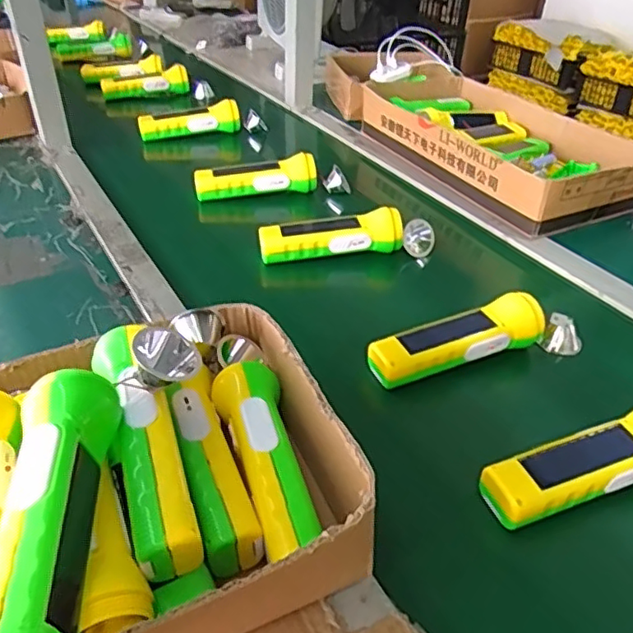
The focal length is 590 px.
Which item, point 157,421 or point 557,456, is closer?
point 157,421

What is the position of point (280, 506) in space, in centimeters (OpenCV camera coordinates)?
(-2.2, 11.5, 35.8)

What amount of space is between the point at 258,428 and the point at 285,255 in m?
0.31

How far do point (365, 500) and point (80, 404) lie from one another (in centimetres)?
16.6

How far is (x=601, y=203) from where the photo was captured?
2.447ft

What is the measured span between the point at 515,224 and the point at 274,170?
1.054ft

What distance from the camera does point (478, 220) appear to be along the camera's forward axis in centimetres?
79.5

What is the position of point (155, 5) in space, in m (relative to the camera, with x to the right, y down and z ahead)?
(-0.462, -0.894, 1.699)

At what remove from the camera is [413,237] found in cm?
70.8

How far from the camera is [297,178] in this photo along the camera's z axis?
0.81 m

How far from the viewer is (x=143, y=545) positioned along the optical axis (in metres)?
0.30

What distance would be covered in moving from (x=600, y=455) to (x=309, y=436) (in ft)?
0.69

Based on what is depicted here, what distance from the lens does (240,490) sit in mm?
372

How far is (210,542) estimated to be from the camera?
13.39 inches

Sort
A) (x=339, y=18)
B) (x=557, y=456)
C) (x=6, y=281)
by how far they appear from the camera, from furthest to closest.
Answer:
(x=339, y=18) > (x=6, y=281) > (x=557, y=456)

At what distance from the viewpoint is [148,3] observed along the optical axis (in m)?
1.68

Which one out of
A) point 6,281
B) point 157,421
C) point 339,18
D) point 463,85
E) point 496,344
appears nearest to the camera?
point 157,421

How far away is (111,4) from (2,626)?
2193mm

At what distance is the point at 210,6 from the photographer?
1.85 meters

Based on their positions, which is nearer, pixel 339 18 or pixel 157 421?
pixel 157 421

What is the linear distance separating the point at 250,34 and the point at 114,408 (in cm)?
135.4

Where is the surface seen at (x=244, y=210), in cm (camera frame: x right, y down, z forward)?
(-9.9, -14.6, 81.8)

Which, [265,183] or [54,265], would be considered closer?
[54,265]
